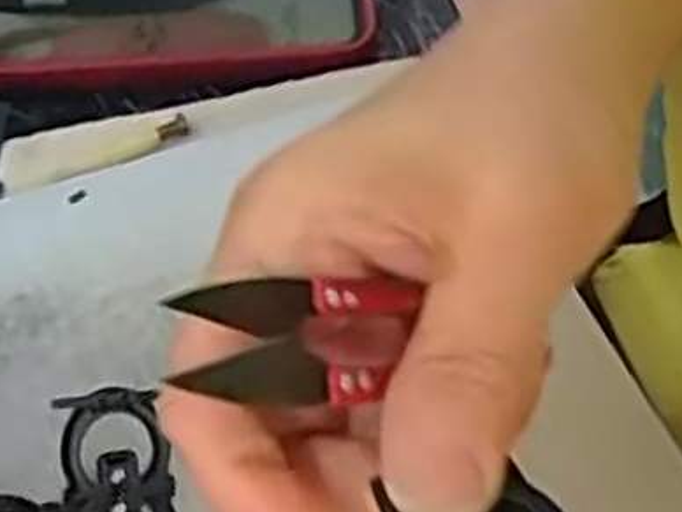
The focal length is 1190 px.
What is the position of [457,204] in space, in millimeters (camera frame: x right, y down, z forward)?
(20, -9, 209)

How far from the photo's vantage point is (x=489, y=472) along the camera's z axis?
206 millimetres

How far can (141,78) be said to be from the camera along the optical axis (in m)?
0.439

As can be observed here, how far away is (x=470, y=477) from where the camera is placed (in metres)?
0.205

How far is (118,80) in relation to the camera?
1.435 feet

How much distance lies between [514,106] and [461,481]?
0.234 ft

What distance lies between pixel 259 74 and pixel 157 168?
9.0 centimetres

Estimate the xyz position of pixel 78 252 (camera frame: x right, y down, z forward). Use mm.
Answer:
(-76, -1, 340)

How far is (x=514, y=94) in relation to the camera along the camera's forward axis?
0.765 feet

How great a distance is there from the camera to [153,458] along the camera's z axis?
300mm

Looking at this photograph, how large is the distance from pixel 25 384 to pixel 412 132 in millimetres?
144

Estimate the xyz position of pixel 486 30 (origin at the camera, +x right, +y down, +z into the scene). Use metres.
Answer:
(0.031, -0.048, 0.253)

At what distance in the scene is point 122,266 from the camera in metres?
0.338

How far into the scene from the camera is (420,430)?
20.9cm

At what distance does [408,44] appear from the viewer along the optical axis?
46.0 centimetres
